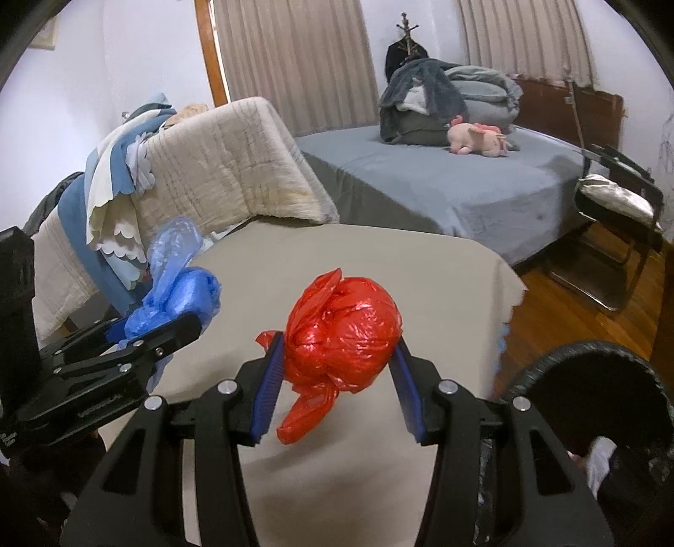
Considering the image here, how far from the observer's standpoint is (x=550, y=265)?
3.135 feet

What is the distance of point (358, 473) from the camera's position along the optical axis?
178mm

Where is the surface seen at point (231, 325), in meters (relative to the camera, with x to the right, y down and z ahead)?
(-0.157, 0.071, 0.350)

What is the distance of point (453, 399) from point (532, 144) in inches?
71.98

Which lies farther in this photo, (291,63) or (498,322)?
(291,63)

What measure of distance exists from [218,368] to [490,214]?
30.61 inches

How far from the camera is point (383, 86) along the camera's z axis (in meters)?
2.204

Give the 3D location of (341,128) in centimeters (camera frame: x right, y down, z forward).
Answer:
(3.0, -149.6, 231.6)

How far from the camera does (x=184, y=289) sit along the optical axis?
15.1 centimetres

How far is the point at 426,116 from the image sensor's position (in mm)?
1121

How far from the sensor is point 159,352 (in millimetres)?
121

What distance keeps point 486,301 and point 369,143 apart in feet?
4.334

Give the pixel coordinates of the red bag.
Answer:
[343, 333]

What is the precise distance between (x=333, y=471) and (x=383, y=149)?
1321 mm

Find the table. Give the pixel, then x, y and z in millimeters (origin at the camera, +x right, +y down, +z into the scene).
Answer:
[379, 261], at (65, -23, 402)

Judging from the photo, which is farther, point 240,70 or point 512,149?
point 240,70

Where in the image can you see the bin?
(590, 379)

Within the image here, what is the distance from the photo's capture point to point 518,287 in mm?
357

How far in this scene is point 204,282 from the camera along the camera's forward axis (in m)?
0.163

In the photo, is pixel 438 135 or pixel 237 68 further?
pixel 237 68
